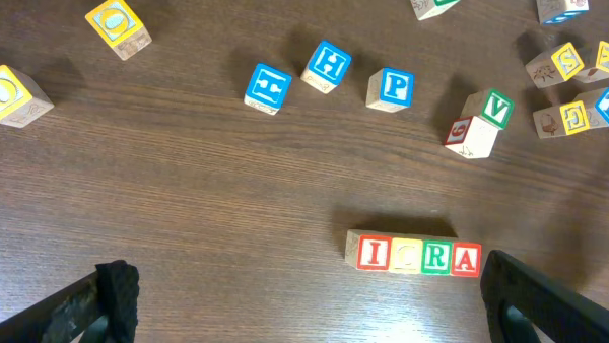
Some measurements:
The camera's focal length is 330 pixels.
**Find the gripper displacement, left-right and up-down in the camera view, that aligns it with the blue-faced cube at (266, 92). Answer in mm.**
27 to the left / 4 up

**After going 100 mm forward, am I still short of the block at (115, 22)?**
yes

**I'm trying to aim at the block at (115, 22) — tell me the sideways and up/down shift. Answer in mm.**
138 to the left / 57 up

